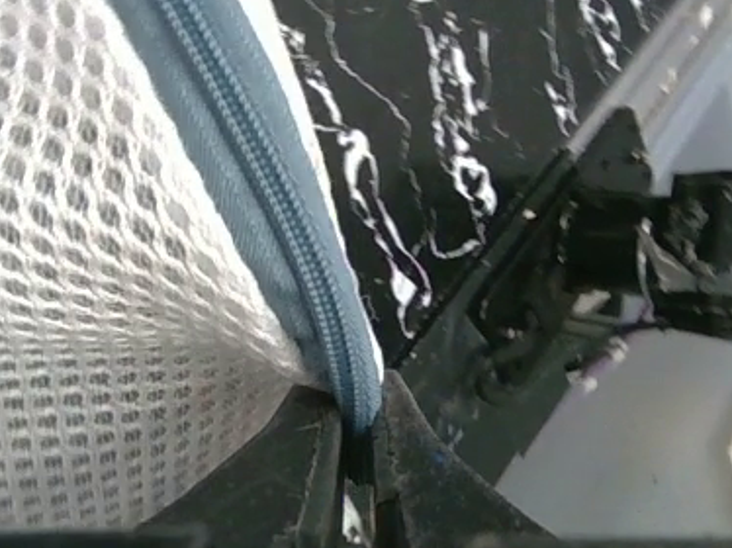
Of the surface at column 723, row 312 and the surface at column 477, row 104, the surface at column 477, row 104 is lower.
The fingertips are 18.2 cm off the tabletop.
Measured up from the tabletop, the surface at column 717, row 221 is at 11.1 cm.
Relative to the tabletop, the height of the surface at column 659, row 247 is 7.4 cm.
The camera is 28.6 cm above the tabletop.
